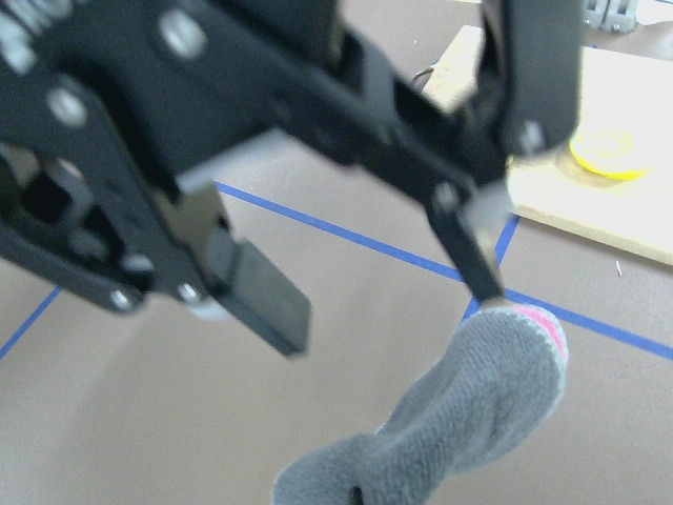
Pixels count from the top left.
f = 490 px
Question: Would point (593,220) be farther from the viewpoint than point (151,240)?
a. No b. Yes
Answer: b

Question: how far behind point (87,66), depth-wise, is point (448,296)?
a. 70.6 cm b. 48.9 cm c. 33.8 cm
Answer: c

Question: distance camera point (284,370)
a. 17.9 cm b. 41.7 cm c. 27.3 cm d. 11.7 cm
Answer: b

